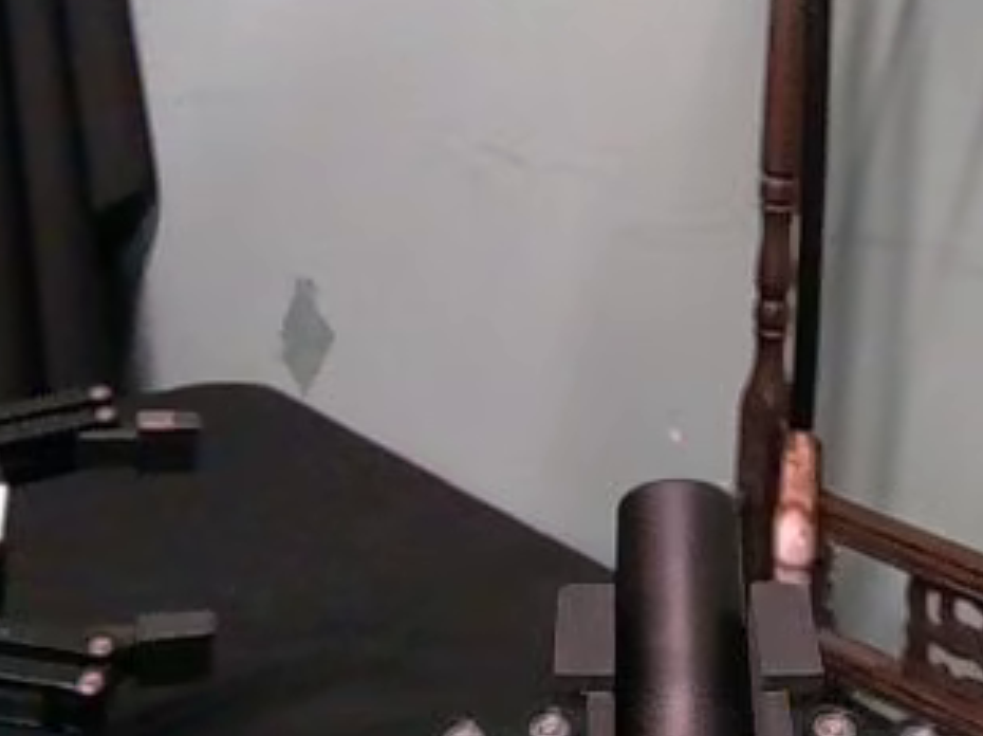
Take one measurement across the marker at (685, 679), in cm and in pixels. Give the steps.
Actual size ≈ 1.6 cm
Endpoints: (613, 682), (749, 678)
Size in the image = √((749 − 613)² + (682 − 678)²) = 136 px
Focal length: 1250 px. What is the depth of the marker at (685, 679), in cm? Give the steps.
Distance from the camera = focal length × actual size / size in the image = 1250 × 1.6 / 136 = 14.7 cm
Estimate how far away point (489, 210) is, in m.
0.623
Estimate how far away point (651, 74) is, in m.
0.523
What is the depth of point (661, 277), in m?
0.533
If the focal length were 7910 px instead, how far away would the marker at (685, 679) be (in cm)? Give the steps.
Distance from the camera = focal length × actual size / size in the image = 7910 × 1.6 / 136 = 93.1 cm
